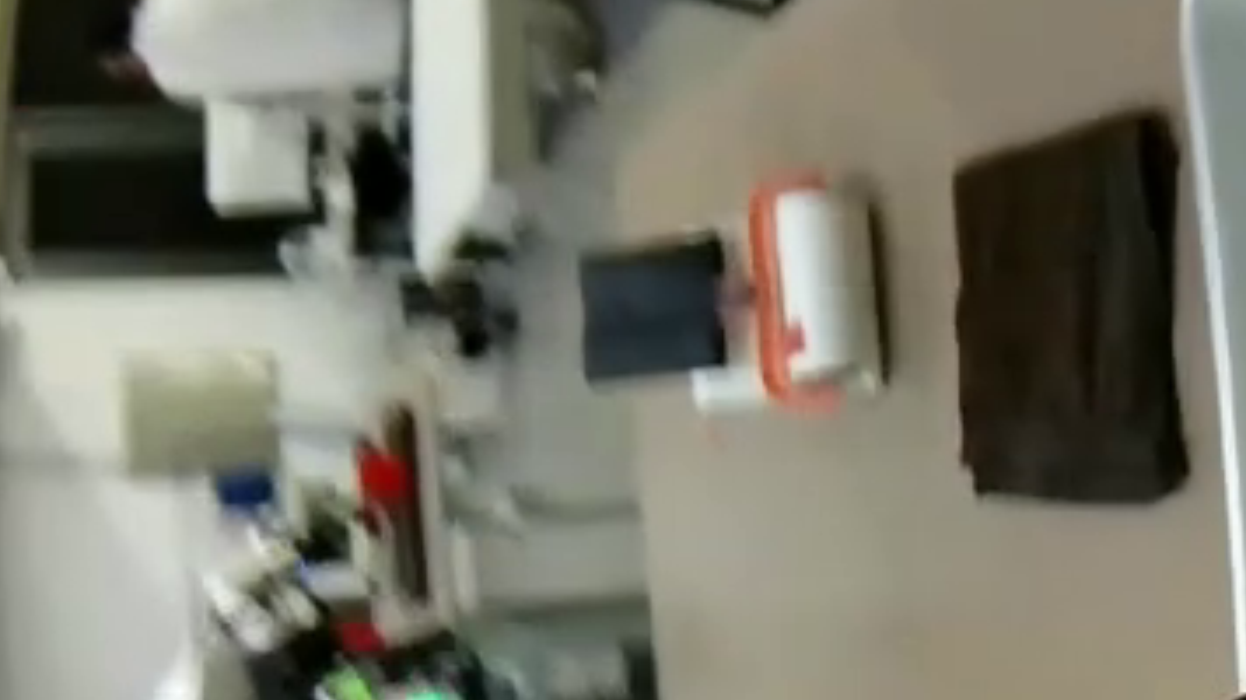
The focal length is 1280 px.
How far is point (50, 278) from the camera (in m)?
5.090
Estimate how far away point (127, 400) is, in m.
5.190
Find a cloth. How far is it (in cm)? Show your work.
Pixel: (1072, 414)
Edges: (1063, 137), (1076, 501)
Size in pixels = √((1076 − 1063)² + (501 − 137)²) = 364 px
Actual size ≈ 16.5 cm
Depth = focal length × actual size / size in pixels = 1280 × 16.5 / 364 = 58.0 cm
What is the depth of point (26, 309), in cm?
503.3
